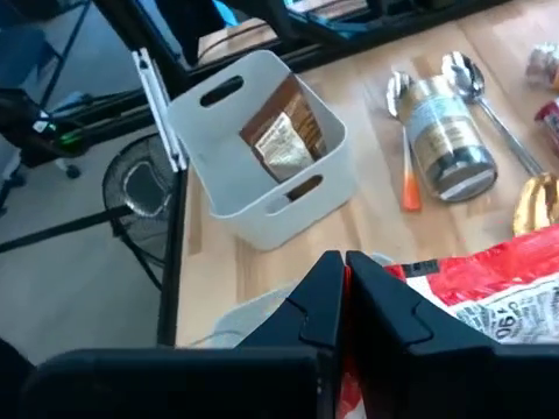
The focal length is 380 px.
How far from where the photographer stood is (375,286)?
3.22 inches

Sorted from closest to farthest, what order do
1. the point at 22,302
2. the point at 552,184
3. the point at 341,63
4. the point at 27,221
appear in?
the point at 552,184 < the point at 341,63 < the point at 22,302 < the point at 27,221

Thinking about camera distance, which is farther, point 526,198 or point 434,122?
point 434,122

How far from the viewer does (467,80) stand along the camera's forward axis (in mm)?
382

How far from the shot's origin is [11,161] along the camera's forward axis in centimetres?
236.2

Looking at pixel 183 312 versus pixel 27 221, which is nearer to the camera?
pixel 183 312

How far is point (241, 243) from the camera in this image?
394mm

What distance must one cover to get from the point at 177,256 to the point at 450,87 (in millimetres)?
323

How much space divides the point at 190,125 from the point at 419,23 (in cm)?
31.4

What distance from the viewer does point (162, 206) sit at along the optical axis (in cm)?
118.9

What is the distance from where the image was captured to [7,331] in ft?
5.337

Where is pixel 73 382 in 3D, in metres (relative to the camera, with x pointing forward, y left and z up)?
(0.038, 0.020, -0.017)

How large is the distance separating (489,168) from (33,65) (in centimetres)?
225.4

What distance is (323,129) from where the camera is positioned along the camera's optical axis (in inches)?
14.45

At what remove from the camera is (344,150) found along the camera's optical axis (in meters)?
0.316

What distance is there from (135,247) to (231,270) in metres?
0.963

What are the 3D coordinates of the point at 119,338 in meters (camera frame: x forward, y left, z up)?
(1.396, 0.562, -0.455)
